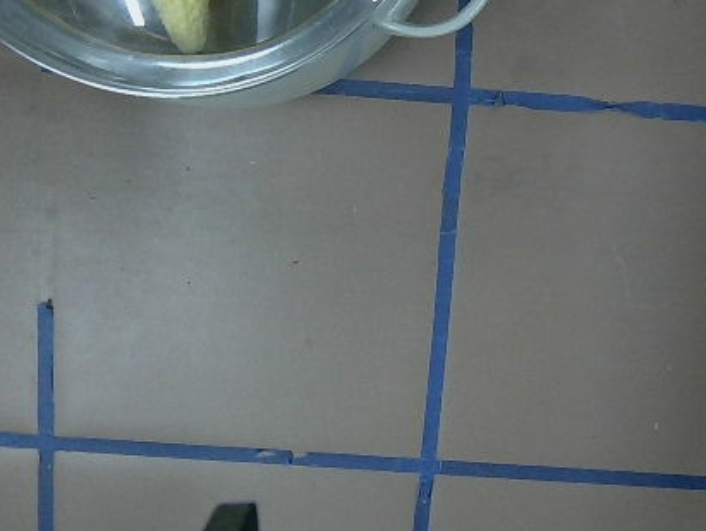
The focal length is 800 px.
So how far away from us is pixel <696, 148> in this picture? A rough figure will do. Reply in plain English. The picture puts pixel <696, 148> at a depth of 0.47 m.
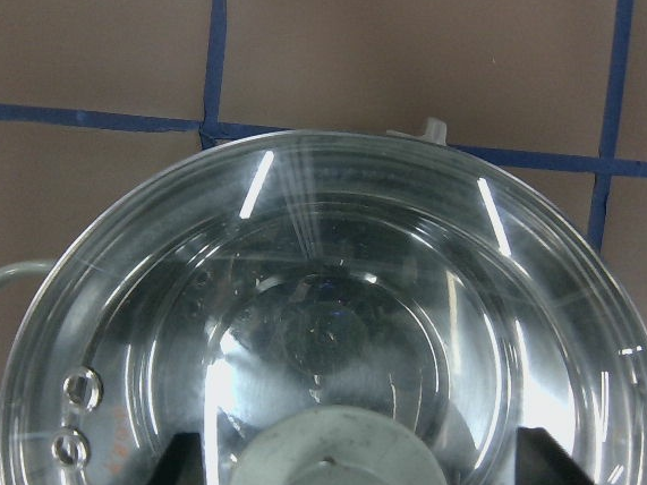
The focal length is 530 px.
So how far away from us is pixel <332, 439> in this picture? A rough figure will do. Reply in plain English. The picture puts pixel <332, 439> at a depth of 0.15 m.
